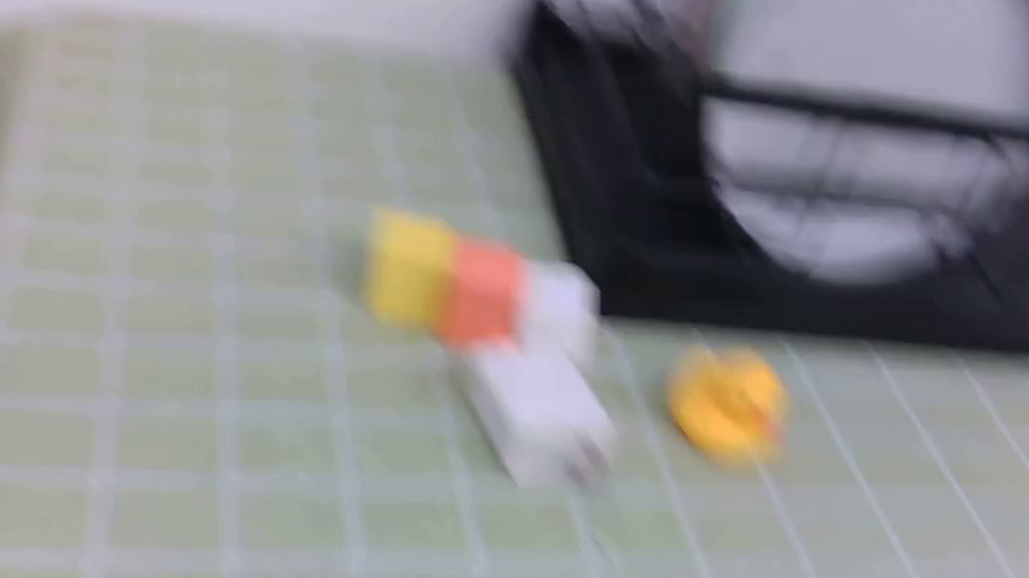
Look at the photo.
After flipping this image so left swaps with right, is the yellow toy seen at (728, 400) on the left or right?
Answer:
left
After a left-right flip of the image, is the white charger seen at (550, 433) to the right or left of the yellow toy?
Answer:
right
